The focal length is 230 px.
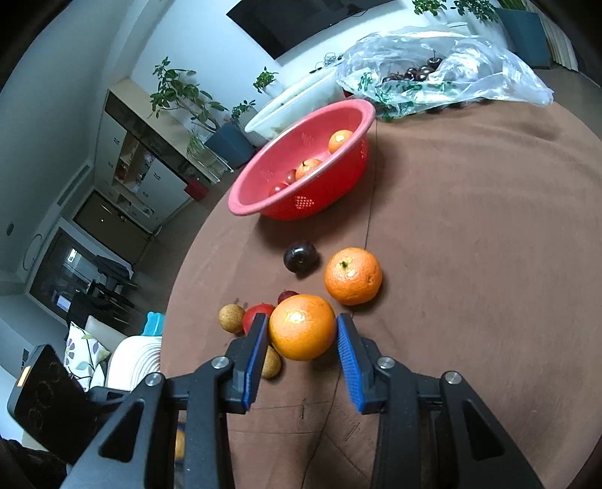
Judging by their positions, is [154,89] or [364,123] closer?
[364,123]

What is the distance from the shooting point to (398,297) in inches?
5.35

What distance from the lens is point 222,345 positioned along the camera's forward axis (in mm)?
217

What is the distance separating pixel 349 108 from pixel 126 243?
222.17 inches

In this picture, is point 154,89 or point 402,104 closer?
point 402,104

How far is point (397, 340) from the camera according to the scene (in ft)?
0.40

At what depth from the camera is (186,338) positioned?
0.28 m

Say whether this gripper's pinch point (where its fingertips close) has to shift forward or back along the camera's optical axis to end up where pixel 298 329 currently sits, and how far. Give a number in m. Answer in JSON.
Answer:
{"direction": "back", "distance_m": 0.020}

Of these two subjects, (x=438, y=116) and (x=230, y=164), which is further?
(x=230, y=164)

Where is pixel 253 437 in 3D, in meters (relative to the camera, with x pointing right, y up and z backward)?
(-0.037, -0.133, -0.135)

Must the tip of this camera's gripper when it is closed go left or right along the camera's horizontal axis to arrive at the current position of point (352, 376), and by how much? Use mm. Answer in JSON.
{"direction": "right", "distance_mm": 19}

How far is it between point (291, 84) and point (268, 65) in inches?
12.56

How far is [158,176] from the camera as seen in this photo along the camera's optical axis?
10.289ft

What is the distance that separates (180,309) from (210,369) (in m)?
0.31

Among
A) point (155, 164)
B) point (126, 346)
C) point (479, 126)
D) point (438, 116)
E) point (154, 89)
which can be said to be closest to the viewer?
point (479, 126)

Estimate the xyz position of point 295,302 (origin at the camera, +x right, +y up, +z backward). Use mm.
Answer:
(-3, -21, -118)

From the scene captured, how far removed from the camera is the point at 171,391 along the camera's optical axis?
64mm

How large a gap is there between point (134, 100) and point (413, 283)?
3539mm

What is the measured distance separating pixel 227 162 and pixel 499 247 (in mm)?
2936

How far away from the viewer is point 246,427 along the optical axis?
143 millimetres

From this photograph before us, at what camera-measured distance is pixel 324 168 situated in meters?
0.16

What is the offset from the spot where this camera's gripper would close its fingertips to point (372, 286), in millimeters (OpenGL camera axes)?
(41, 21, -3)

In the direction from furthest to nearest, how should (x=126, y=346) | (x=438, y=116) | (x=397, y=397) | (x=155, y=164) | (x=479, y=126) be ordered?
(x=155, y=164)
(x=126, y=346)
(x=438, y=116)
(x=479, y=126)
(x=397, y=397)

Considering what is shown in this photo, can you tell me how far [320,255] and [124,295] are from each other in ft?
15.55

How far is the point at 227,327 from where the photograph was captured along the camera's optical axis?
196 millimetres

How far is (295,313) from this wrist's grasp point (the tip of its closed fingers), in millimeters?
20

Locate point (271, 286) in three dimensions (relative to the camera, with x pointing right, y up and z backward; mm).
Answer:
(-29, -24, -221)
